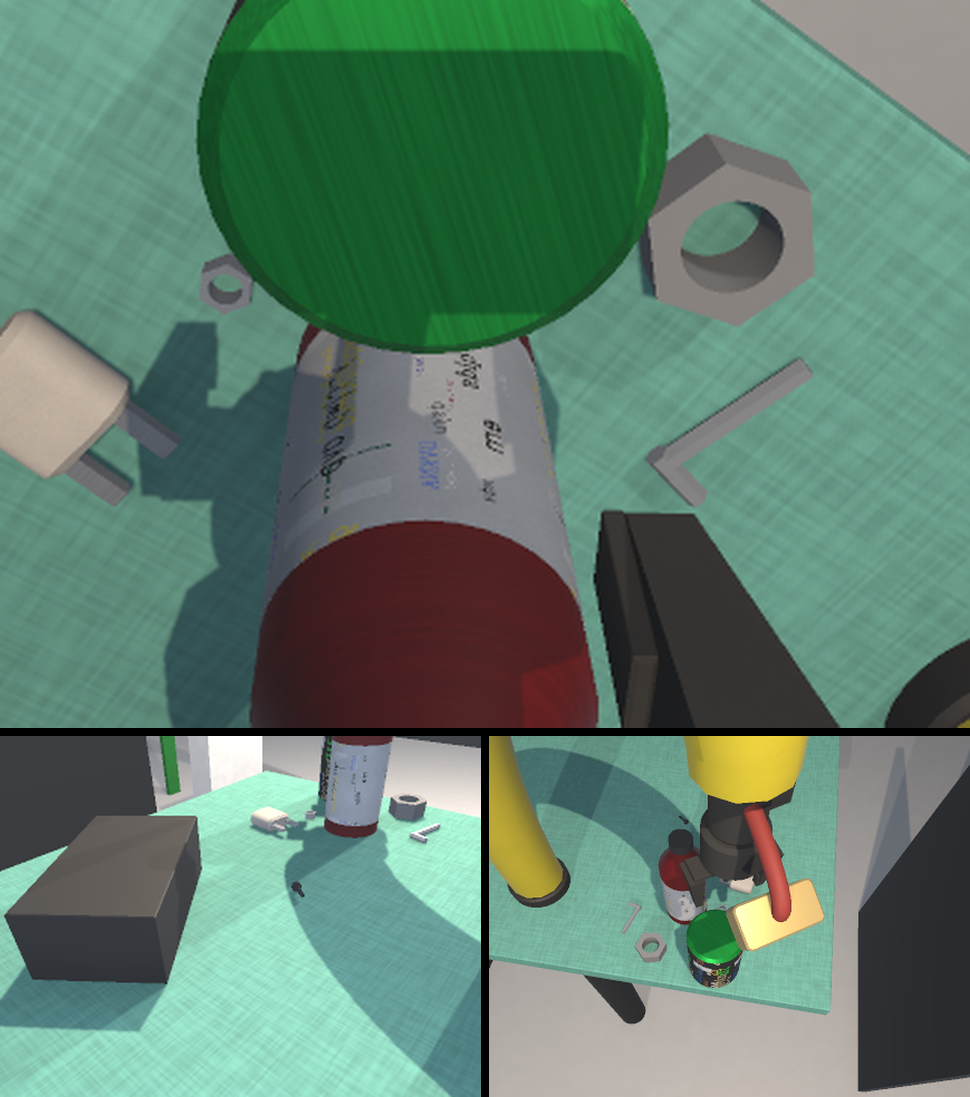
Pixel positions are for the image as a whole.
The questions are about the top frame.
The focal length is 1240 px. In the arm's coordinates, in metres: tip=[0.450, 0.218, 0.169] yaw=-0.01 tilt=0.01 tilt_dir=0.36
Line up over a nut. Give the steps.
Nut: pixel (226, 297)
Spot straight below the gripper: (329, 206)
Error right in the picture ≈ -0.032 m
Error up in the picture ≈ -0.075 m
Picture right, in the arm's axes = (cos(yaw), sin(yaw)) = (cos(-0.01), sin(-0.01)) = (1.000, -0.010)
Picture up, in the arm's axes = (-sin(yaw), cos(yaw)) = (0.010, 1.000)
Move = error right × picture right + error up × picture up = -0.032 × (1.000, -0.010) + (-0.075) × (0.010, 1.000) = (-0.033, -0.075) m
Target = tip + move = (0.450, 0.218) + (-0.033, -0.075) = (0.417, 0.143) m
Distance to move = √((-0.033)² + (-0.075)²) = 0.082 m
Lined up to begin with (within 0.02 m)? 0.082 ≥ 0.02, so no
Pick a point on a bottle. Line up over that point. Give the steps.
Bottle: pixel (419, 602)
Spot straight below the gripper: (329, 206)
Error right in the picture ≈ 0.017 m
Error up in the picture ≈ -0.069 m
Picture right, in the arm's axes = (cos(yaw), sin(yaw)) = (cos(-0.01), sin(-0.01)) = (1.000, -0.010)
Picture up, in the arm's axes = (-sin(yaw), cos(yaw)) = (0.010, 1.000)
Move = error right × picture right + error up × picture up = 0.017 × (1.000, -0.010) + (-0.069) × (0.010, 1.000) = (0.016, -0.069) m
Target = tip + move = (0.450, 0.218) + (0.016, -0.069) = (0.466, 0.149) m
Distance to move = √(0.016² + (-0.069)²) = 0.071 m
Lined up to begin with (within 0.02 m)? 0.071 ≥ 0.02, so no
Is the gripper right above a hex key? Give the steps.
Hex key: pixel (722, 427)
Spot straight below the gripper: (329, 206)
Error right in the picture ≈ 0.102 m
Error up in the picture ≈ -0.111 m
Picture right, in the arm's axes = (cos(yaw), sin(yaw)) = (cos(-0.01), sin(-0.01)) = (1.000, -0.010)
Picture up, in the arm's axes = (-sin(yaw), cos(yaw)) = (0.010, 1.000)
Move = error right × picture right + error up × picture up = 0.102 × (1.000, -0.010) + (-0.111) × (0.010, 1.000) = (0.101, -0.112) m
Target = tip + move = (0.450, 0.218) + (0.101, -0.112) = (0.551, 0.106) m
Distance to move = √(0.101² + (-0.112)²) = 0.151 m
Lined up (within 0.02 m)? 0.151 ≥ 0.02, so no
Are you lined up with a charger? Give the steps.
Charger: pixel (51, 404)
Spot straight below the gripper: (329, 206)
Error right in the picture ≈ -0.076 m
Error up in the picture ≈ -0.100 m
Picture right, in the arm's axes = (cos(yaw), sin(yaw)) = (cos(-0.01), sin(-0.01)) = (1.000, -0.010)
Picture up, in the arm's axes = (-sin(yaw), cos(yaw)) = (0.010, 1.000)
Move = error right × picture right + error up × picture up = -0.076 × (1.000, -0.010) + (-0.100) × (0.010, 1.000) = (-0.077, -0.099) m
Target = tip + move = (0.450, 0.218) + (-0.077, -0.099) = (0.373, 0.119) m
Distance to move = √((-0.077)² + (-0.099)²) = 0.125 m
Lined up (within 0.02 m)? 0.125 ≥ 0.02, so no
